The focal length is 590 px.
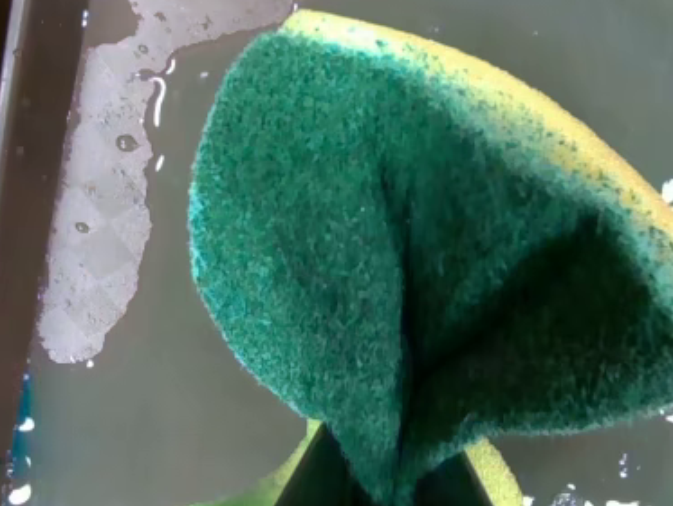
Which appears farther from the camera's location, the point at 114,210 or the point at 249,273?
the point at 114,210

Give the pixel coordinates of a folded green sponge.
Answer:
(424, 244)

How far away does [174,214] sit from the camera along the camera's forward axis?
173 mm

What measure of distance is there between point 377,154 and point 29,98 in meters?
0.109

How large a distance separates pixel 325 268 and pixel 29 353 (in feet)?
0.427

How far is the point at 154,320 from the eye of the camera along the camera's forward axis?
180mm

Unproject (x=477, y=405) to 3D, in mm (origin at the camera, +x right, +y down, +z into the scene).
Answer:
(18, 19, 74)

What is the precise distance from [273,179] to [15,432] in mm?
143

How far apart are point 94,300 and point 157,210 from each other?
0.032m

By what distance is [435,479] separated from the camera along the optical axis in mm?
69

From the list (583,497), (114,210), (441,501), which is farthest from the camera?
(583,497)

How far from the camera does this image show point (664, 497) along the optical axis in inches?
9.43

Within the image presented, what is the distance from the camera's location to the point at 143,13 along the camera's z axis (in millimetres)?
158

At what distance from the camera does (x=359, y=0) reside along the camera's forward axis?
0.547ft

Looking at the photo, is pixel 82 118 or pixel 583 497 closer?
pixel 82 118

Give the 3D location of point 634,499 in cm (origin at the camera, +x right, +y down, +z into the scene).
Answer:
(12.4, 10.2, 23.6)

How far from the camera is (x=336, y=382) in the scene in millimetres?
79

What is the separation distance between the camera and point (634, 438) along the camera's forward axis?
0.228 m
